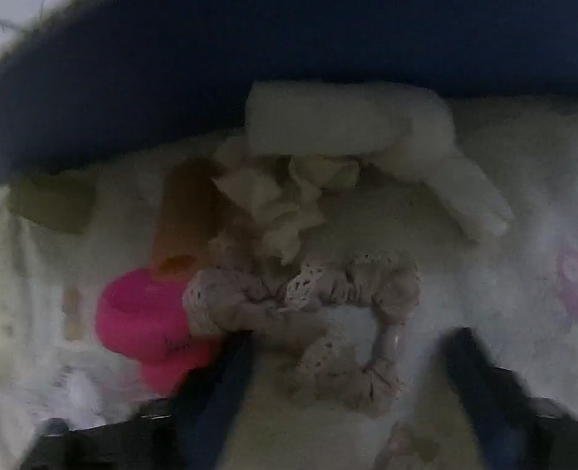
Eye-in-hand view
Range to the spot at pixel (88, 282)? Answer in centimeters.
The camera is 17.0 cm from the spot at pixel (88, 282).

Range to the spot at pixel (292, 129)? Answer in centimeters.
The camera is 9.3 cm from the spot at pixel (292, 129).

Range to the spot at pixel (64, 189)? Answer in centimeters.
The camera is 16.5 cm from the spot at pixel (64, 189).

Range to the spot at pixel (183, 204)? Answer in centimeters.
The camera is 13.4 cm from the spot at pixel (183, 204).

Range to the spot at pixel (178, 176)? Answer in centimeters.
The camera is 14.4 cm from the spot at pixel (178, 176).

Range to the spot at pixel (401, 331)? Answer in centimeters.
The camera is 11.6 cm from the spot at pixel (401, 331).

